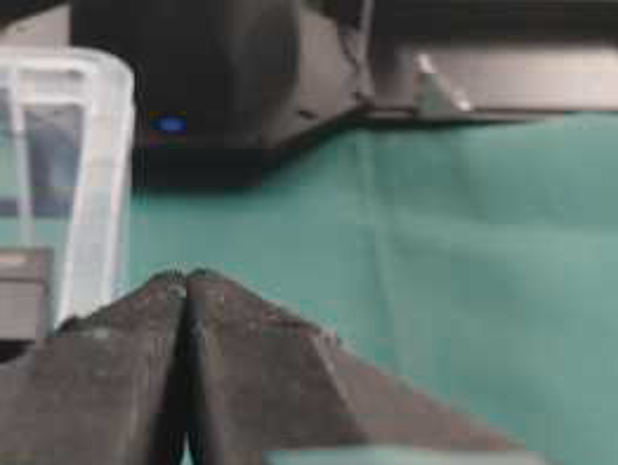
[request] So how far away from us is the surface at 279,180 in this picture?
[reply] 0.758 m
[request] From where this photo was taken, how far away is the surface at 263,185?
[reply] 0.753 m
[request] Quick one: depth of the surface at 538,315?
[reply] 0.146 m
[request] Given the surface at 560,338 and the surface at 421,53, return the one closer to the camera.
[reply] The surface at 560,338
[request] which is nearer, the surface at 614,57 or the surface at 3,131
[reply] The surface at 3,131
